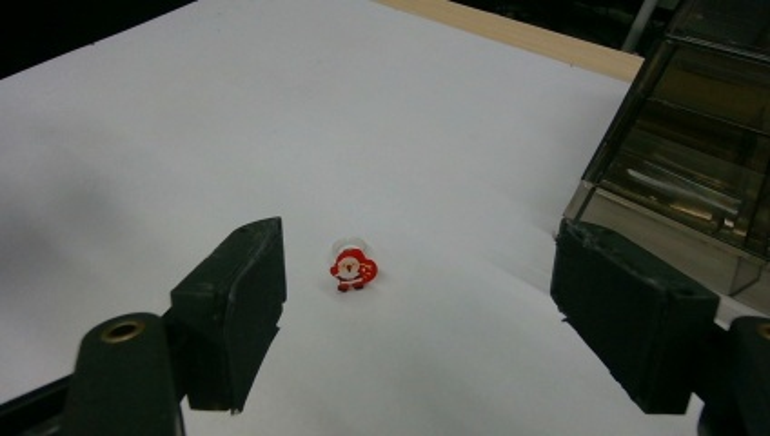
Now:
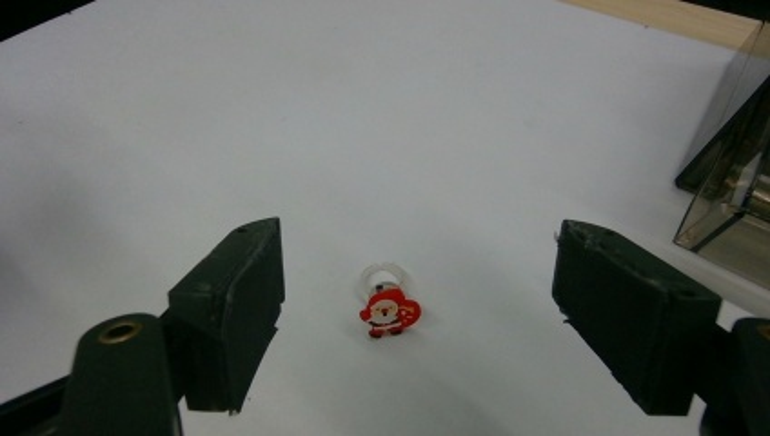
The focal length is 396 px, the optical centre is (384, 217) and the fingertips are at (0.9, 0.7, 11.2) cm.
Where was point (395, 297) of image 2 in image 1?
[357, 256]
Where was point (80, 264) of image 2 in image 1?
[105, 242]
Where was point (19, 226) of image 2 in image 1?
[52, 211]
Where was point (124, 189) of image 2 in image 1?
[140, 184]
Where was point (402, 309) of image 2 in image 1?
[362, 266]
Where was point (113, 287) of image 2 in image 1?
[132, 261]
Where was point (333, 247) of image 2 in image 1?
[311, 227]
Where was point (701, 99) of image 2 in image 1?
[606, 120]
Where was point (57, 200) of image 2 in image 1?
[84, 192]
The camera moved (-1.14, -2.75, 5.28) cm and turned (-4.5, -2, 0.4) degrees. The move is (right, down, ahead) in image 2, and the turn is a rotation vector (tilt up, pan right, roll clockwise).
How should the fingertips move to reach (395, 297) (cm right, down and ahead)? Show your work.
In image 1: (357, 256)
Lens distortion: small
With the camera's turn undone = (357, 256) rotated by (4.5, 2, -0.4) degrees = (371, 225)
Disparity in y = 225 - 297 = -72 px
Pixels from centre = 225 - 217 = 8 px
Depth = (focal length * move down - pixels from centre * move ahead) / disparity = (396 * (-2.75) - 8 * 5.28) / (-72) = (-1089 - 42.24) / (-72) = -1131.24 / (-72) = 15.7 cm
Right of the camera = (x - centre x) * depth / focal length = (395 - 384) * 15.7 / 396 = 0.4 cm
Down from the camera = (y - centre y) * depth / focal length = (297 - 217) * 15.7 / 396 = 3.2 cm
From the fingertips = (right, down, depth) - fingertips = (0.4, 3.2, 15.7) - (0.9, 0.7, 11.2) = (-0.5, 2.5, 4.5) cm
Is that point where the fingertips would close? no
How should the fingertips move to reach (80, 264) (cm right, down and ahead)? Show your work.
In image 1: (105, 242)
Lens distortion: small
With the camera's turn undone = (105, 242) rotated by (4.5, 2, -0.4) degrees = (126, 212)
Disparity in y = 212 - 264 = -52 px
Pixels from centre = 212 - 217 = -5 px
Depth = (focal length * move down - pixels from centre * move ahead) / disparity = (396 * (-2.75) - (-5) * 5.28) / (-52) = (-1089 - (-26.4)) / (-52) = -1062.6 / (-52) = 20.4 cm
Right of the camera = (x - centre x) * depth / focal length = (80 - 384) * 20.4 / 396 = -15.7 cm
Down from the camera = (y - centre y) * depth / focal length = (264 - 217) * 20.4 / 396 = 2.4 cm
From the fingertips = (right, down, depth) - fingertips = (-15.7, 2.4, 20.4) - (0.9, 0.7, 11.2) = (-16.6, 1.7, 9.2) cm
Is that point where the fingertips would close? no
